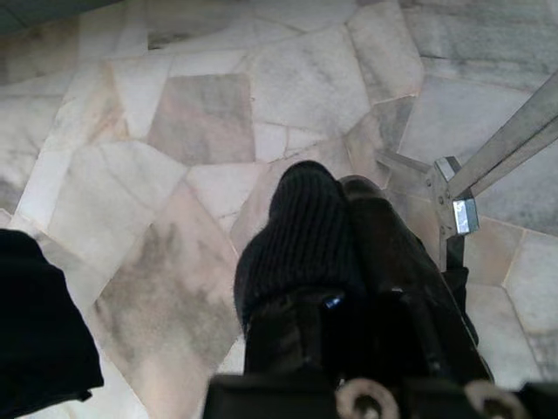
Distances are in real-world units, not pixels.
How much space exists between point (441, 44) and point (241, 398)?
2.965ft

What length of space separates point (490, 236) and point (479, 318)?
0.14 meters

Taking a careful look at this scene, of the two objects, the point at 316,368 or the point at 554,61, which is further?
the point at 554,61

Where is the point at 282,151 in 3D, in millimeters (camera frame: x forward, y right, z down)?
(771, 9, -119)

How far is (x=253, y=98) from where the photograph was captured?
83.4 cm

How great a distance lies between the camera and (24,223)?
0.86 meters

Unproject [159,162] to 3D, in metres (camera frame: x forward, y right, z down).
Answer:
(0.832, -0.284, -0.102)

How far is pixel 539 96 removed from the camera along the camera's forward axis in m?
0.20

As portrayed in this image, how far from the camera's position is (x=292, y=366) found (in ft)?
0.22

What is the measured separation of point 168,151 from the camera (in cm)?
83.6

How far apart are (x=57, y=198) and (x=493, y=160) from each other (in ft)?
3.03

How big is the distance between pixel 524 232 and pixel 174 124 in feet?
2.52

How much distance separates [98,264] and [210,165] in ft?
1.09

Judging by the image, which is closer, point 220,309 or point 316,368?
point 316,368

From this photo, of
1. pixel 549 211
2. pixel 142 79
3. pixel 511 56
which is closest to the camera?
pixel 549 211

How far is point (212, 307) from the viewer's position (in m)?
0.69

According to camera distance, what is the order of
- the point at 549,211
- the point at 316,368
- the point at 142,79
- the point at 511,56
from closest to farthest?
the point at 316,368, the point at 549,211, the point at 511,56, the point at 142,79

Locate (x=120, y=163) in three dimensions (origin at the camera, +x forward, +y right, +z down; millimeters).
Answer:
(855, -386, -102)

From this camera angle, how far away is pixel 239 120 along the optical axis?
82.3 centimetres

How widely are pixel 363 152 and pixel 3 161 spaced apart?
93.5 cm

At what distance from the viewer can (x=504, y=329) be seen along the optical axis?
577 mm

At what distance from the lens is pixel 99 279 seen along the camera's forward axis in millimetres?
766

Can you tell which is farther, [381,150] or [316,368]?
[381,150]
